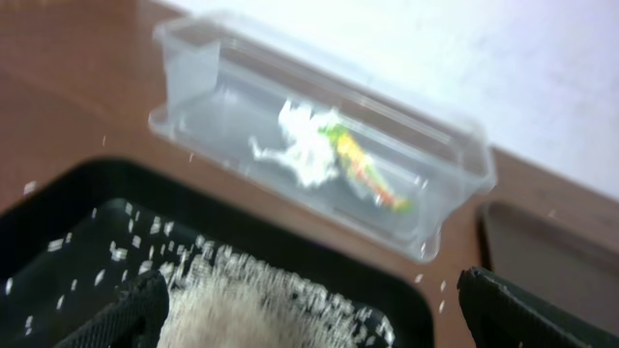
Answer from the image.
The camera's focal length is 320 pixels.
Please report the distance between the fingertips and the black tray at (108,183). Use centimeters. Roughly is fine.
Roughly 21 centimetres.
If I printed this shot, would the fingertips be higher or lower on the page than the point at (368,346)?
Higher.
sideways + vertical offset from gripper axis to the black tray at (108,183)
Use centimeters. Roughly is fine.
Left 15 centimetres / down 4 centimetres.
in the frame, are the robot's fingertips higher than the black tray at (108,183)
No.
